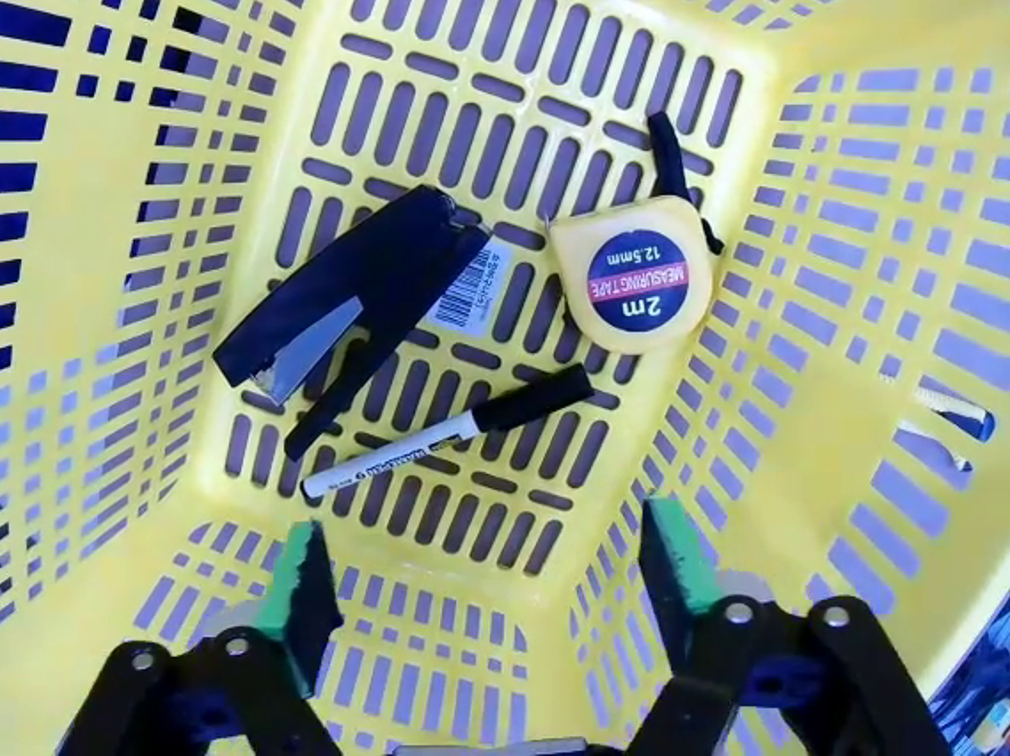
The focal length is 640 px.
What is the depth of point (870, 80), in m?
0.167
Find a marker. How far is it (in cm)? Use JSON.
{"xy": [568, 387], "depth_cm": 25.7}
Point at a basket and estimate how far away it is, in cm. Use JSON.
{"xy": [142, 103], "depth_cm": 15.9}
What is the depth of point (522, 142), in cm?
24.4
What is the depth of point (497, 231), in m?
0.256
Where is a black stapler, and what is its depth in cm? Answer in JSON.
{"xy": [382, 275], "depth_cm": 23.3}
